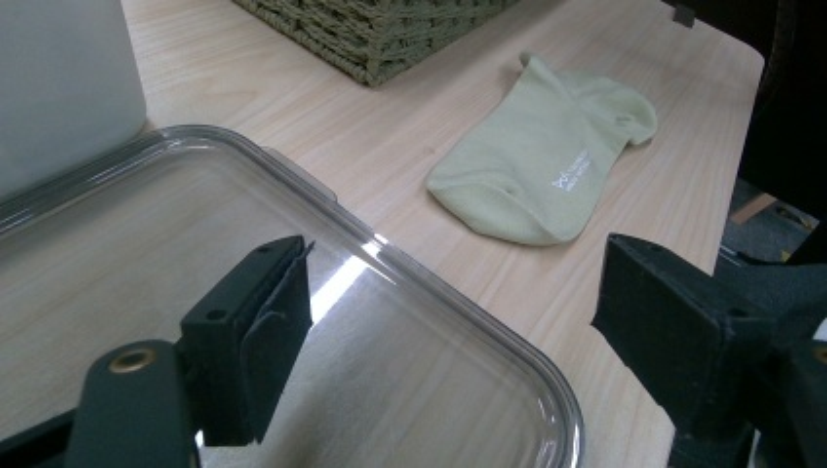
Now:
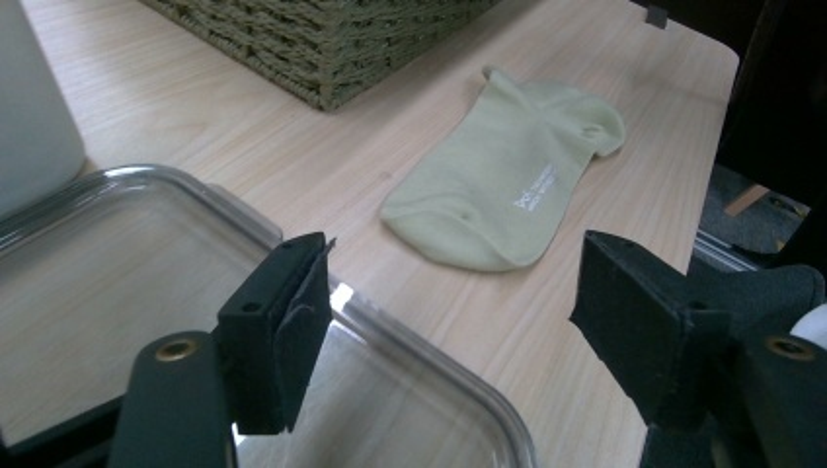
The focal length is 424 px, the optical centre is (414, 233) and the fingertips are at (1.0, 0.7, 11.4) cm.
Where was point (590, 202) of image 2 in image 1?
[623, 186]
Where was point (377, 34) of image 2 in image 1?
[423, 13]
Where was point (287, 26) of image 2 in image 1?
[340, 1]
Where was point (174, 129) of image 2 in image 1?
[226, 95]
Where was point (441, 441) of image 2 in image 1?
[490, 398]
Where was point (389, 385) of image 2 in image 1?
[439, 343]
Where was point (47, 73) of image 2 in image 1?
[126, 28]
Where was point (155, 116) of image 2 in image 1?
[207, 82]
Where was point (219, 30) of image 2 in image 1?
[268, 3]
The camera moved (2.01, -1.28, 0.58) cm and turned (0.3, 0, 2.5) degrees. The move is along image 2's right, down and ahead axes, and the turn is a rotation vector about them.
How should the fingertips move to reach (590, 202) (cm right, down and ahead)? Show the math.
Same point in image 1: (623, 186)
Lens distortion: small
With the camera's turn undone = (623, 186) rotated by (-0.3, 0, -2.5) degrees = (621, 179)
Parallax in x = 621 - 590 = 31 px
Pixels from centre = 621 - 414 = 207 px
Depth = (focal length · move right - pixels from centre · move ahead) / parallax = (424 · 2.01 - 207 · 0.58) / 31 = (852.24 - 120.06) / 31 = 732.18 / 31 = 23.6 cm
Right of the camera = (x - centre x) · depth / focal length = (590 - 414) · 23.6 / 424 = 9.8 cm
Down from the camera = (y - centre y) · depth / focal length = (202 - 233) · 23.6 / 424 = -1.7 cm
From the fingertips = (right, down, depth) - fingertips = (9.8, -1.7, 23.6) - (1.0, 0.7, 11.4) = (8.8, -2.4, 12.2) cm
If I closed now, would that point be between the fingertips? no
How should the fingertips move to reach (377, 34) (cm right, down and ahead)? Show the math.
Same point in image 1: (423, 13)
Lens distortion: small
With the camera's turn undone = (423, 13) rotated by (-0.3, 0, -2.5) degrees = (413, 16)
Parallax in x = 413 - 377 = 36 px
Pixels from centre = 413 - 414 = -1 px
Depth = (focal length · move right - pixels from centre · move ahead) / parallax = (424 · 2.01 - (-1) · 0.58) / 36 = (852.24 - (-0.58)) / 36 = 852.82 / 36 = 23.7 cm
Right of the camera = (x - centre x) · depth / focal length = (377 - 414) · 23.7 / 424 = -2.1 cm
Down from the camera = (y - centre y) · depth / focal length = (34 - 233) · 23.7 / 424 = -11.1 cm
From the fingertips = (right, down, depth) - fingertips = (-2.1, -11.1, 23.7) - (1.0, 0.7, 11.4) = (-3.1, -11.8, 12.3) cm
If I closed now, would that point be between the fingertips? no
